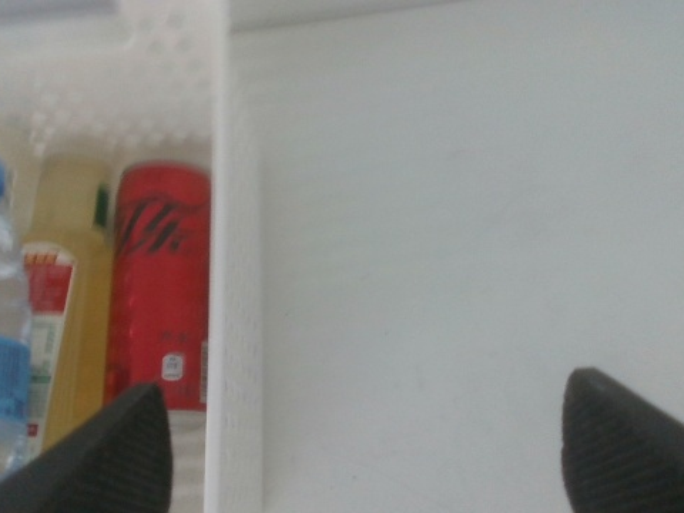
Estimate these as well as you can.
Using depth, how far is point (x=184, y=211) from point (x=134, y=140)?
7.2 centimetres.

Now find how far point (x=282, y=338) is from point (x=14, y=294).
14.7 centimetres.

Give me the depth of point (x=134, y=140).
41.4 centimetres.

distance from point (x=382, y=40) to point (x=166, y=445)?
39.1 centimetres.

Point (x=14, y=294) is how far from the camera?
31.2 centimetres.

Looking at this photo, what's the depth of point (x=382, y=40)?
45.4 centimetres.

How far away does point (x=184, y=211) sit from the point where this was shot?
37.8 centimetres.

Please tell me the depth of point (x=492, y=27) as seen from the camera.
44.7 centimetres.

